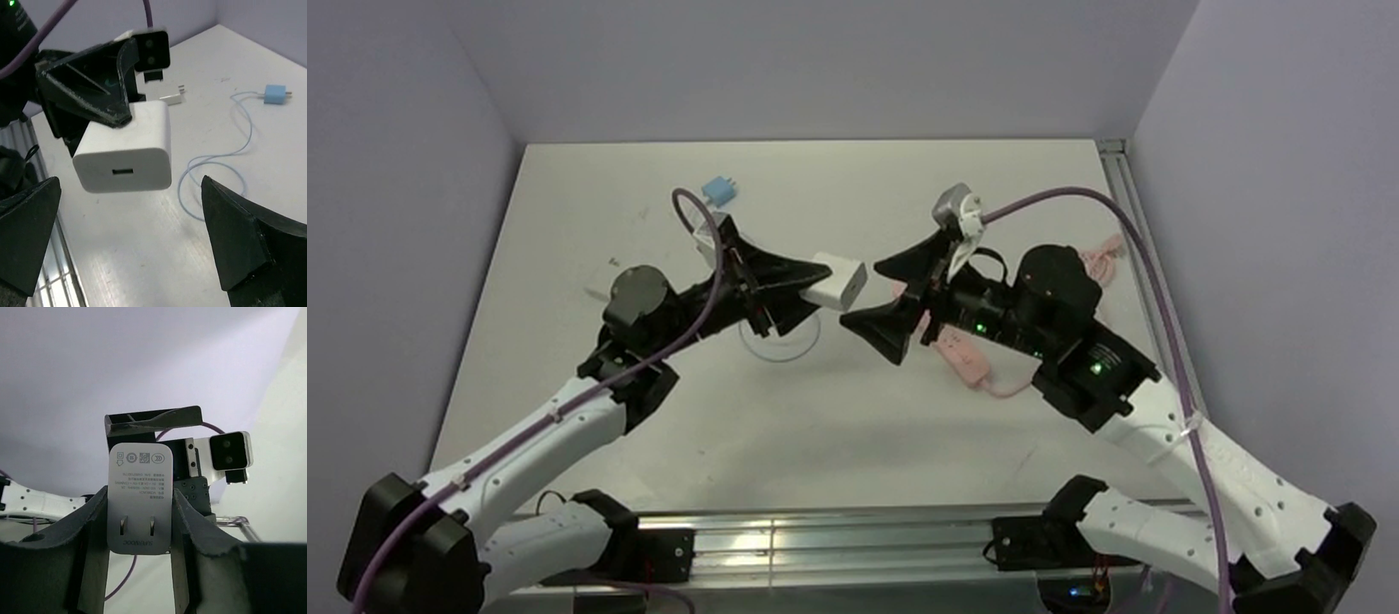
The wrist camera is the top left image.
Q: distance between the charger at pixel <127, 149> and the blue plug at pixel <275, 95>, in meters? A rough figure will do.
about 0.56 meters
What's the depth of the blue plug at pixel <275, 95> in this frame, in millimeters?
about 571 millimeters
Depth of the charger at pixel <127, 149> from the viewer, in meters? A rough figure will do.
about 0.13 meters
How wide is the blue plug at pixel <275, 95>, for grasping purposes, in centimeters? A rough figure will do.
about 4 centimeters
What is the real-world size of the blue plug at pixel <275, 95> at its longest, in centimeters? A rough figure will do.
about 6 centimeters
